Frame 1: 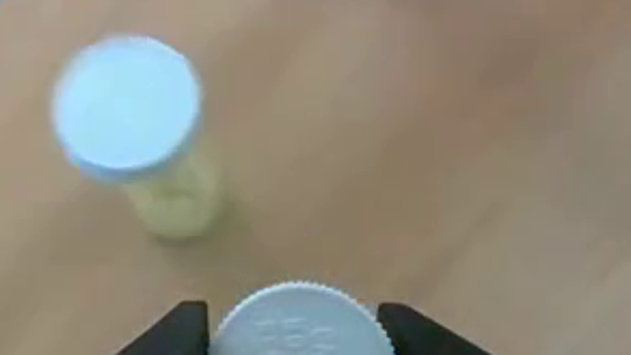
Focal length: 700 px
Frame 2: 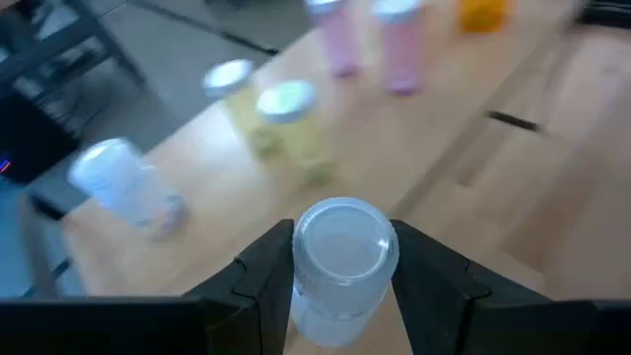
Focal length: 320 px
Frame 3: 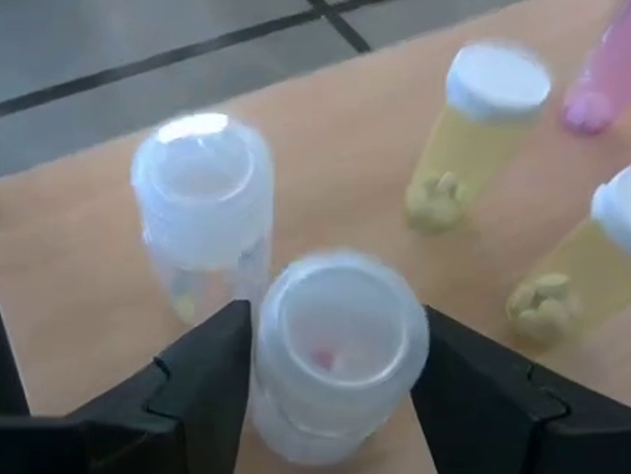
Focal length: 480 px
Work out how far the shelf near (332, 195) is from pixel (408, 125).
Roughly 5.2 cm.
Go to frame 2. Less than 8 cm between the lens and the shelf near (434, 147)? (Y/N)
N
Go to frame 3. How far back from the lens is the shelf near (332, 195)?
About 18.1 cm.
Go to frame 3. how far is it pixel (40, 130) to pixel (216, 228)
approx 155.3 cm
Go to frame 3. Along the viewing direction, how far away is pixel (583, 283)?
Approximately 13.7 cm.
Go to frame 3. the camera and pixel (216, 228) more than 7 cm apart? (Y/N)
Y
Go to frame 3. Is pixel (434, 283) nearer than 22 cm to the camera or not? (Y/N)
Y
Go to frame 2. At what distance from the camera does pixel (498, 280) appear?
6.6 cm from the camera.
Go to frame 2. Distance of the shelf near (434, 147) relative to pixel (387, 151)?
About 2.8 cm apart.
